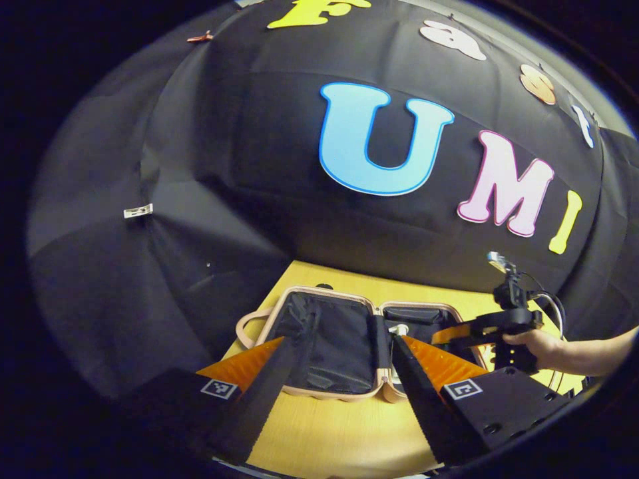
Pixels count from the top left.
Which is closer to the camera if you compare the surface at (217, 324) and the surface at (277, 132)?
The surface at (277, 132).

Say the depth of the surface at (454, 322). [cm] A rough figure will do.
Depth: 45 cm.

Looking at this photo, what's the depth of the surface at (417, 116), in cm? A rough figure will do.
Depth: 37 cm.

What's nearer the camera in this picture, the surface at (366, 286) or the surface at (348, 173)?
Pretty sure it's the surface at (348, 173).

Give me the depth of the surface at (463, 103). [cm] A rough figure will do.
I'd estimate 34 cm.

